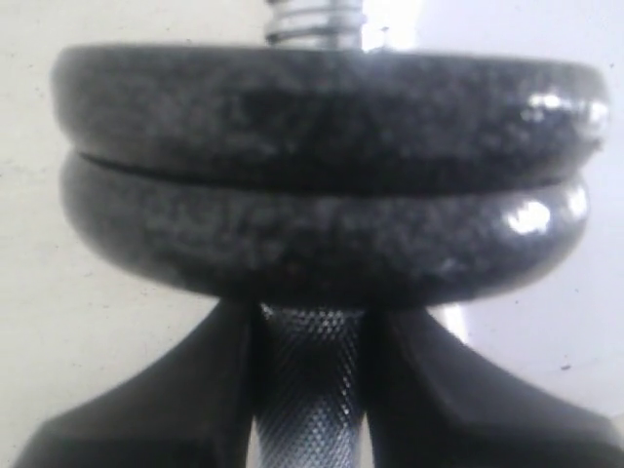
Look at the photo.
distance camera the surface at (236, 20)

19.3 cm

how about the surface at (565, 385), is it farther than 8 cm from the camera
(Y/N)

Y

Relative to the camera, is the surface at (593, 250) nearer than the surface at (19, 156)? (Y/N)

N

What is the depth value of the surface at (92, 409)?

6.5 cm

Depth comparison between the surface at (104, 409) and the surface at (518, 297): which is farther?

The surface at (518, 297)

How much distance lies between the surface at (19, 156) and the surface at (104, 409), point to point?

13.9 cm

